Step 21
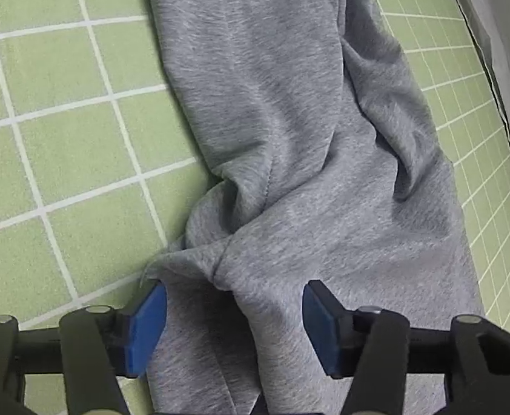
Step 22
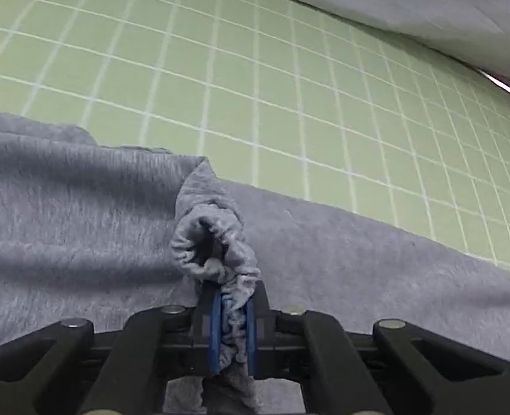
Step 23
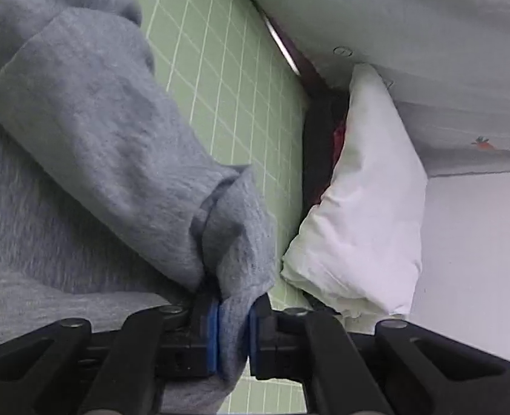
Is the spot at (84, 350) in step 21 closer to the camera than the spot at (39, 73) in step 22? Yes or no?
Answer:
yes
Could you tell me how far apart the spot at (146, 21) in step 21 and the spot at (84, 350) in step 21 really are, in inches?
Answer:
approximately 6.7 inches
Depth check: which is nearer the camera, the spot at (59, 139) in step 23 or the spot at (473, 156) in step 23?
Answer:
the spot at (59, 139) in step 23
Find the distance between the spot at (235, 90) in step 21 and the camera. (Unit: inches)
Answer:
approximately 8.4 inches
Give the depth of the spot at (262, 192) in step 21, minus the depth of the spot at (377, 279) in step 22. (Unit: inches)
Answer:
-2.5 inches
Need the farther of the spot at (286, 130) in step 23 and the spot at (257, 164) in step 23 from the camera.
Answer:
the spot at (286, 130) in step 23
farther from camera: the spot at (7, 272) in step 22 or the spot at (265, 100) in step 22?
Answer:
the spot at (265, 100) in step 22
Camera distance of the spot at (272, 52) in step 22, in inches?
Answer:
approximately 14.4 inches
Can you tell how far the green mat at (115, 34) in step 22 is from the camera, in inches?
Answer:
approximately 11.9 inches
